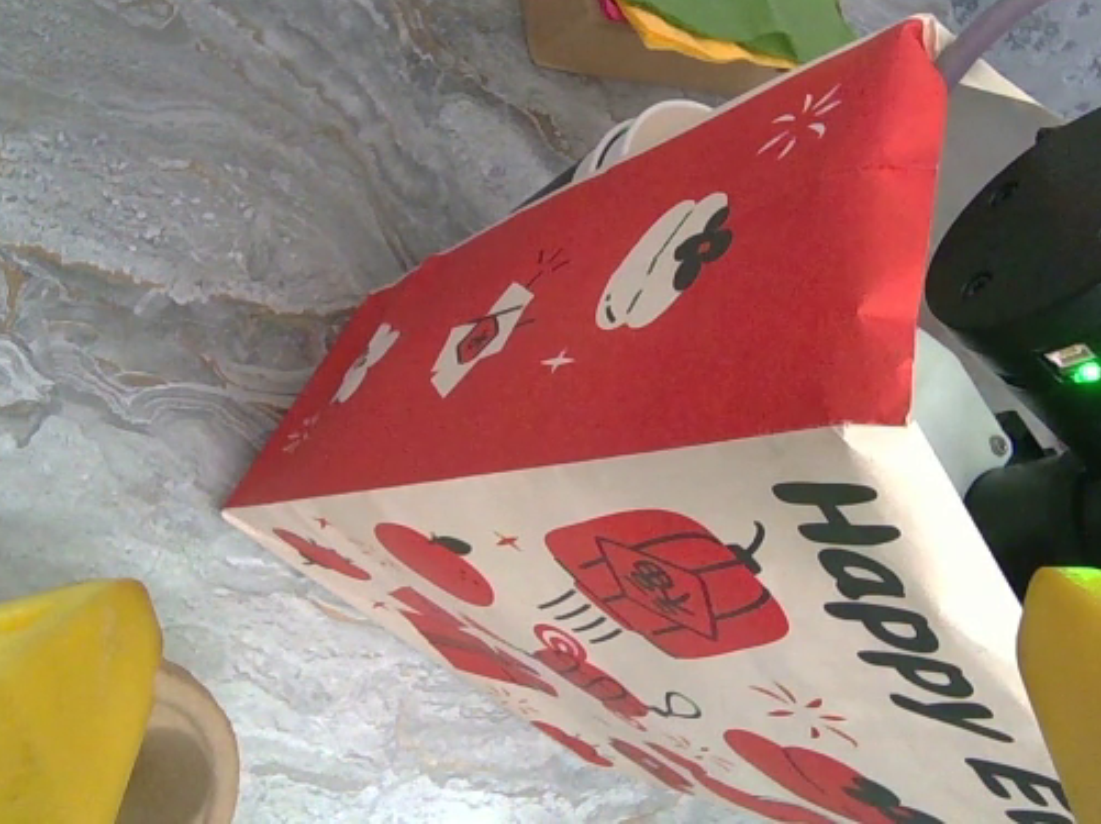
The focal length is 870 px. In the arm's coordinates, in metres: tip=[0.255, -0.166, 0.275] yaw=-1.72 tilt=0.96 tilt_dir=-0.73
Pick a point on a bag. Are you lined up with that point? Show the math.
Bag: pixel (616, 460)
Spot straight below the gripper: (112, 588)
Error right in the picture ≈ 0.034 m
Error up in the picture ≈ 0.023 m
Picture right, in the arm's axes = (cos(yaw), sin(yaw)) = (cos(-1.72), sin(-1.72)) = (-0.149, -0.989)
Picture up, in the arm's axes = (-sin(yaw), cos(yaw)) = (0.989, -0.149)
Move = error right * picture right + error up * picture up = 0.034 * (-0.149, -0.989) + 0.023 * (0.989, -0.149) = (0.018, -0.037) m
Target = tip + move = (0.255, -0.166) + (0.018, -0.037) = (0.273, -0.203) m
Distance to move = sqrt(0.018^2 + (-0.037)^2) = 0.041 m
Lined up (within 0.02 m)? 0.041 >= 0.02, so no
